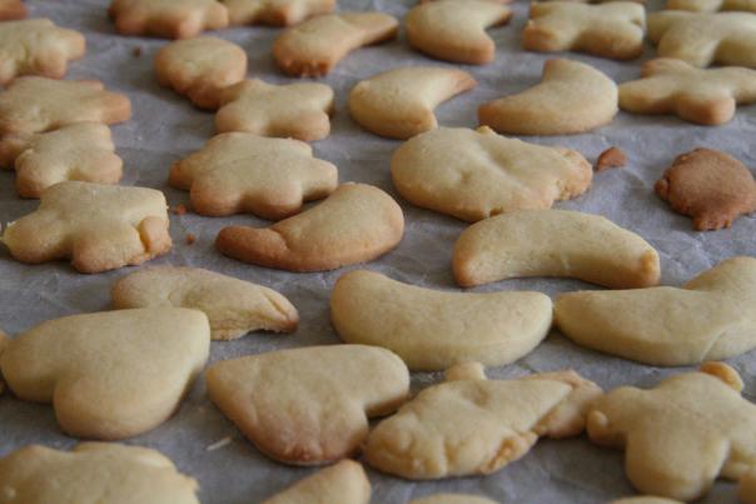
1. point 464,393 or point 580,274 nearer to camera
point 464,393
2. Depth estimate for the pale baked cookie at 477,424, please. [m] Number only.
0.391
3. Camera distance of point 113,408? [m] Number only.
0.395
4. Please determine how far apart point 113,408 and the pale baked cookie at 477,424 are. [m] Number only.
0.093
